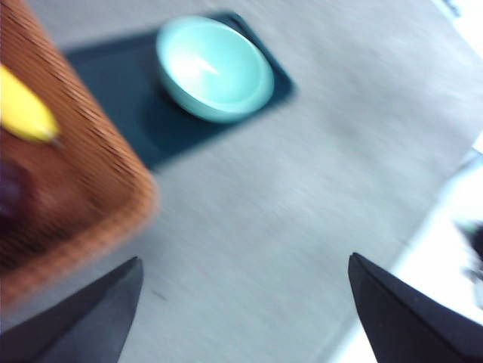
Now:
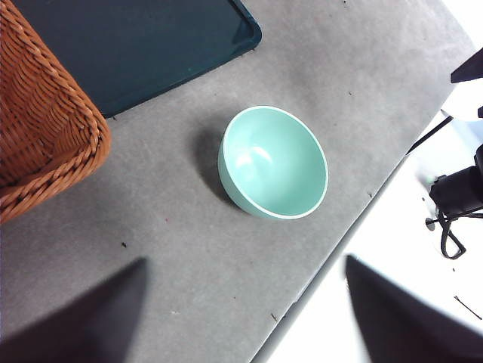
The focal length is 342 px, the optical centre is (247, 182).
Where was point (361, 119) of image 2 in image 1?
[395, 166]
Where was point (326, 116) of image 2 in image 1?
[360, 164]
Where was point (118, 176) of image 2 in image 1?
[160, 229]
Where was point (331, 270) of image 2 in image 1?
hidden
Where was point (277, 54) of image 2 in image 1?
[309, 105]
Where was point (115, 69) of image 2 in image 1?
[159, 127]
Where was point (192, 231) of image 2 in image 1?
[229, 285]
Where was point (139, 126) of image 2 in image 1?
[180, 180]
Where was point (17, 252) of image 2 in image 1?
hidden
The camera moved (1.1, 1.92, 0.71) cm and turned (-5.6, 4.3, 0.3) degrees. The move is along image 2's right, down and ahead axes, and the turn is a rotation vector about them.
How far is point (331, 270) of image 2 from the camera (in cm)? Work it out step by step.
In image 1: hidden, so can't triangulate
Estimated depth ~ 38.7 cm
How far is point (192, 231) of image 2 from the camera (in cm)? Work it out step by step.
In image 1: (229, 285)
Lens distortion: small
With the camera's turn undone = (229, 285) rotated by (5.6, -4.3, -0.3) degrees = (204, 250)
Shift in y = 250 - 231 = 19 px
Pixels from centre = 250 - 182 = 68 px
Depth = (focal length * move down - pixels from centre * move ahead) / shift = (342 * 1.92 - 68 * 0.71) / 19 = (656.64 - 48.28) / 19 = 608.36 / 19 = 32.0 cm
